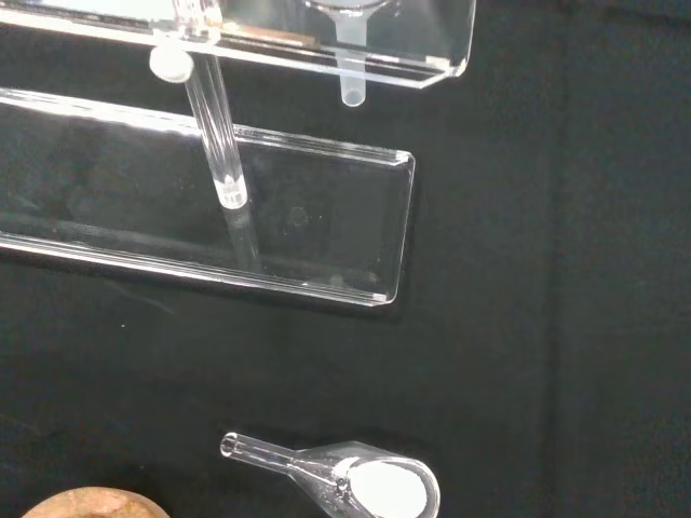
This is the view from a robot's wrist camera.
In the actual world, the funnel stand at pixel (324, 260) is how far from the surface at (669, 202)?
0.205 metres.
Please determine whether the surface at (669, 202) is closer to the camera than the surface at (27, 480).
No.
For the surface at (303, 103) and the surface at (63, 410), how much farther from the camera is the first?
0.076 metres.
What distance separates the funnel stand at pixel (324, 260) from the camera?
0.361 metres.
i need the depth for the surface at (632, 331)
0.356 metres.
